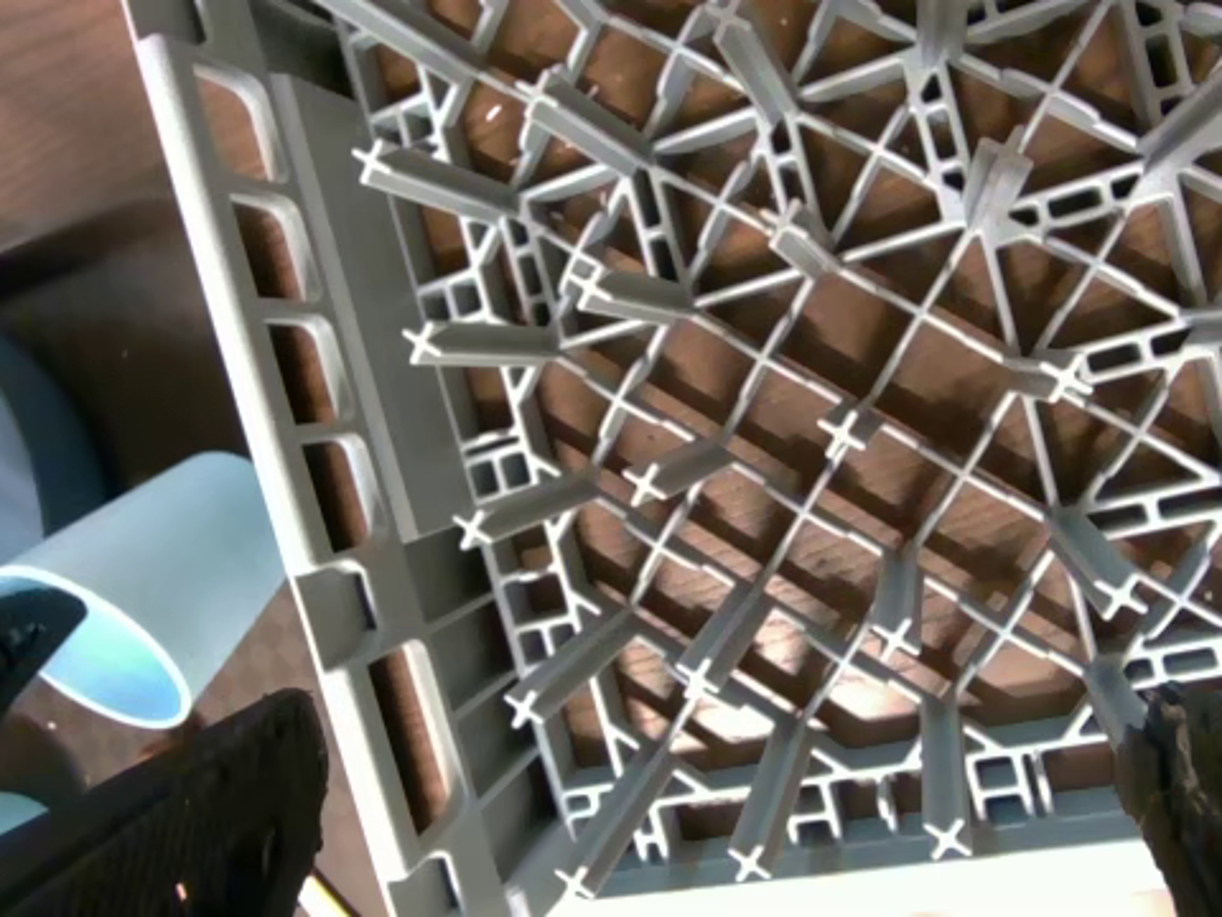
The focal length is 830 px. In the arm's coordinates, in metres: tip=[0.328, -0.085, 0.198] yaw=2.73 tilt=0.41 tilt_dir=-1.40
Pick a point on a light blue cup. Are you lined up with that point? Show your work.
Light blue cup: at (166, 561)
Where the gripper would land: (853, 504)
Gap right in the image: about -0.230 m
Gap up in the image: about -0.021 m
Image right, in the arm's axes = (cos(yaw), sin(yaw)) = (cos(2.73), sin(2.73)) = (-0.916, 0.400)
Image up, in the arm's axes = (-sin(yaw), cos(yaw)) = (-0.400, -0.916)
Move = gap right * image right + gap up * image up = -0.230 * (-0.916, 0.400) + (-0.021) * (-0.400, -0.916) = (0.219, -0.073) m
New position = tip + move = (0.328, -0.085) + (0.219, -0.073) = (0.547, -0.158) m
Distance to move = sqrt(0.219^2 + (-0.073)^2) = 0.231 m
Lined up (within 0.02 m)? 0.231 >= 0.02, so no
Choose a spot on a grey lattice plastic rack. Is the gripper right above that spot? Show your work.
Grey lattice plastic rack: at (551, 826)
Where the gripper would land: (853, 504)
Gap right in the image: about -0.113 m
Gap up in the image: about -0.130 m
Image right, in the arm's axes = (cos(yaw), sin(yaw)) = (cos(2.73), sin(2.73)) = (-0.916, 0.400)
Image up, in the arm's axes = (-sin(yaw), cos(yaw)) = (-0.400, -0.916)
Move = gap right * image right + gap up * image up = -0.113 * (-0.916, 0.400) + (-0.130) * (-0.400, -0.916) = (0.156, 0.074) m
New position = tip + move = (0.328, -0.085) + (0.156, 0.074) = (0.484, -0.011) m
Distance to move = sqrt(0.156^2 + 0.074^2) = 0.173 m
Lined up (within 0.02 m)? 0.173 >= 0.02, so no
